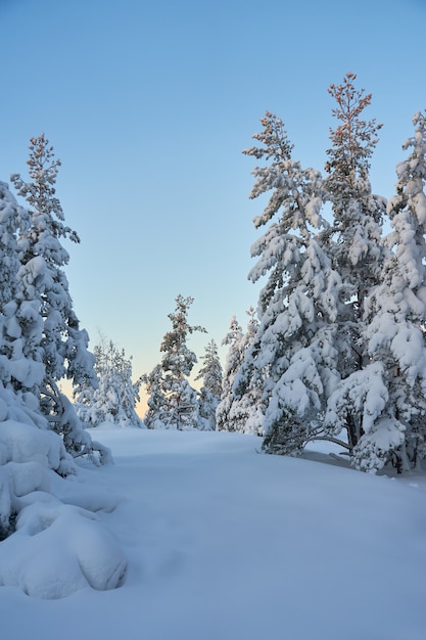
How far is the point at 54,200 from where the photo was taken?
1420 cm

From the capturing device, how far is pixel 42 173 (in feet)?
46.0

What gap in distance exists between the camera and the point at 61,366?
1334cm

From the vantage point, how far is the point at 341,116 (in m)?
14.5

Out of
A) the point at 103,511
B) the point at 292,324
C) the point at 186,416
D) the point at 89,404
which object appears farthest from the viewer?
the point at 89,404

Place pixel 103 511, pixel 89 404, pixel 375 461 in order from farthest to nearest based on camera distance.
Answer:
1. pixel 89 404
2. pixel 375 461
3. pixel 103 511

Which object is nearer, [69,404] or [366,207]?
[69,404]

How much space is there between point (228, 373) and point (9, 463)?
74.1 feet

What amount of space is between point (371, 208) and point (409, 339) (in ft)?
17.4

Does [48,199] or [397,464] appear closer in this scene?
[397,464]

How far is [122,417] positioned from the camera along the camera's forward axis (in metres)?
35.4

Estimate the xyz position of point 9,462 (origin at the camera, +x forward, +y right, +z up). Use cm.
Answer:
(503, -226, -158)

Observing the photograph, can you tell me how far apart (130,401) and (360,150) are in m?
28.6

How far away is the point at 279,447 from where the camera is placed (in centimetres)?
1170

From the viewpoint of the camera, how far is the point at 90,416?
30922 millimetres

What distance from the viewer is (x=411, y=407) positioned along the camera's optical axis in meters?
9.95

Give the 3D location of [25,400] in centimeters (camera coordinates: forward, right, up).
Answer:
(973, -404, -172)

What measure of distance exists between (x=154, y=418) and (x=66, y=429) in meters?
21.4

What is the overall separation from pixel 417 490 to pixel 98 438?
46.7 feet

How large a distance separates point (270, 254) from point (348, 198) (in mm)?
3588

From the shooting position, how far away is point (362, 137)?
1420cm

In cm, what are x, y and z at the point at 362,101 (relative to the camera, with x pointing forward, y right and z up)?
(1440, 474, 694)

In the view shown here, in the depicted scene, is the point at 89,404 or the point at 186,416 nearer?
the point at 186,416
